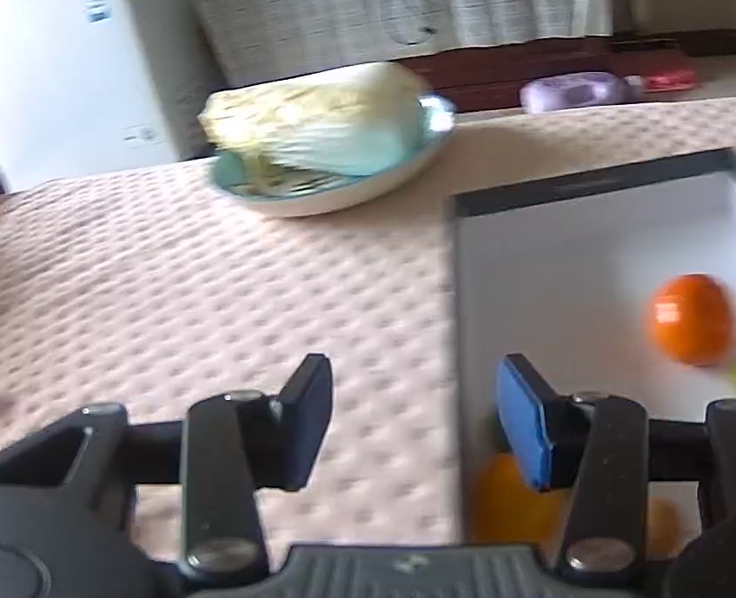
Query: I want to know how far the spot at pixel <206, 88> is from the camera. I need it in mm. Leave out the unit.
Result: 2056
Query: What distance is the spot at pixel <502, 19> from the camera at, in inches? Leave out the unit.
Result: 64.1
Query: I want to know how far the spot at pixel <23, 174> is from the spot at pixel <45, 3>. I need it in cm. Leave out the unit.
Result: 69.1
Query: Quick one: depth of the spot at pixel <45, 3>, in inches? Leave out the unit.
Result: 66.0
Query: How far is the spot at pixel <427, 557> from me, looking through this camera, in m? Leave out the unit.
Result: 0.059
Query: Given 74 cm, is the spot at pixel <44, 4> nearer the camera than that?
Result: no
